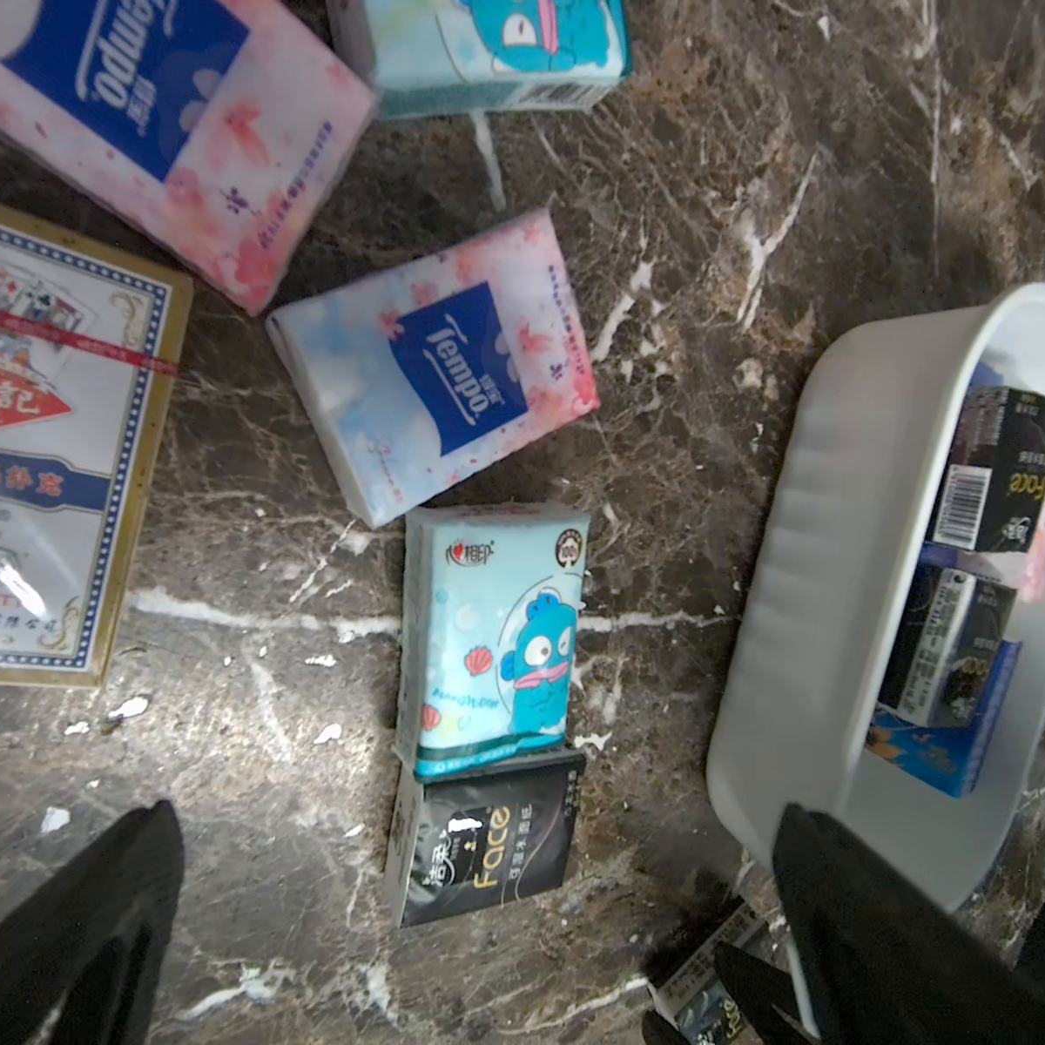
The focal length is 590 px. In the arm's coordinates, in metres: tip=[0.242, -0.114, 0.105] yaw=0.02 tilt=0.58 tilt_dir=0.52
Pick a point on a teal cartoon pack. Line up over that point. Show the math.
Teal cartoon pack: at (491, 600)
Where the gripper would land: (336, 631)
Gap right in the image ≈ 0.035 m
Gap up in the image ≈ 0.012 m
Image right, in the arm's axes = (cos(yaw), sin(yaw)) = (cos(0.02), sin(0.02)) = (1.000, 0.020)
Image up, in the arm's axes = (-sin(yaw), cos(yaw)) = (-0.020, 1.000)
Move = gap right × image right + gap up × image up = 0.035 × (1.000, 0.020) + 0.012 × (-0.020, 1.000) = (0.035, 0.013) m
Target = tip + move = (0.242, -0.114) + (0.035, 0.013) = (0.277, -0.101) m
Distance to move = √(0.035² + 0.013²) = 0.037 m
Lined up before moving (within 0.02 m)? 0.037 ≥ 0.02, so no
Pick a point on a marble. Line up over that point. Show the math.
Marble: at (833, 165)
Where the gripper would land: (336, 631)
Gap right in the image ≈ 0.207 m
Gap up in the image ≈ 0.147 m
Image right, in the arm's axes = (cos(yaw), sin(yaw)) = (cos(0.02), sin(0.02)) = (1.000, 0.020)
Image up, in the arm's axes = (-sin(yaw), cos(yaw)) = (-0.020, 1.000)
Move = gap right × image right + gap up × image up = 0.207 × (1.000, 0.020) + 0.147 × (-0.020, 1.000) = (0.204, 0.151) m
Target = tip + move = (0.242, -0.114) + (0.204, 0.151) = (0.446, 0.037) m
Distance to move = √(0.204² + 0.151²) = 0.254 m
Lined up before moving (within 0.02 m)? 0.254 ≥ 0.02, so no
